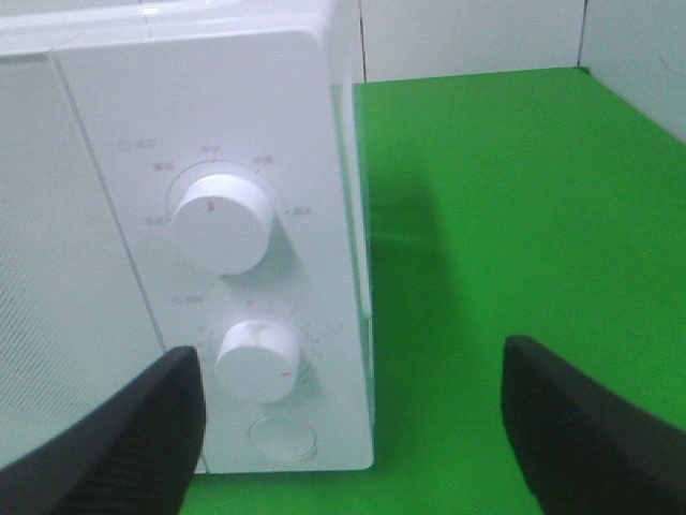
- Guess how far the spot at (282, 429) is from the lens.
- roughly 27.5cm
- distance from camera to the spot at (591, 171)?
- roughly 58.5cm
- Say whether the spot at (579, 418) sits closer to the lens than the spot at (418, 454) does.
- yes
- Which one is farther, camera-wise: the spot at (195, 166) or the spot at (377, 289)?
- the spot at (377, 289)
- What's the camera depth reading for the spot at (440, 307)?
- roughly 41.1cm
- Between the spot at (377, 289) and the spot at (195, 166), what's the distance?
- roughly 25.2cm
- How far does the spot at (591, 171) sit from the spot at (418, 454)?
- roughly 40.7cm
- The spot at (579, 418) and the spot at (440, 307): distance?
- roughly 32.1cm
